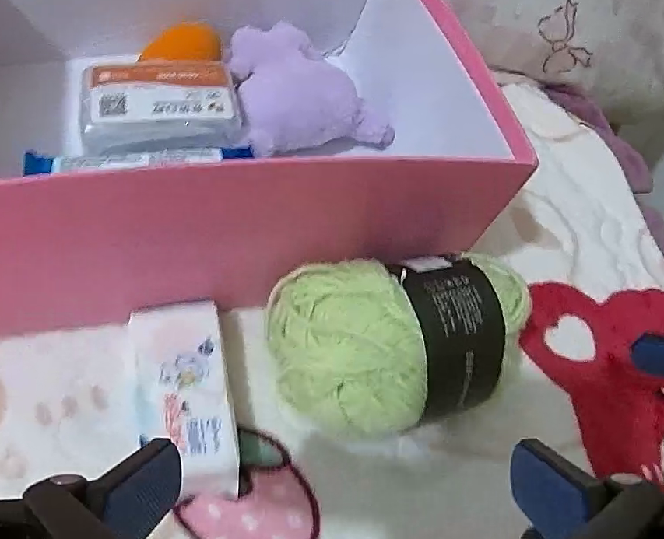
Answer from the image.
In this picture, how far from the camera is the orange-and-white packet @ column 156, row 104? Answer in cm. Round it. Answer: 30
Judging by depth only, is the small white box @ column 184, row 392 nearer to the viewer than the purple plush @ column 296, row 92? Answer: Yes.
Depth reading at the orange ball @ column 184, row 43? Answer in cm. Round it. Answer: 33
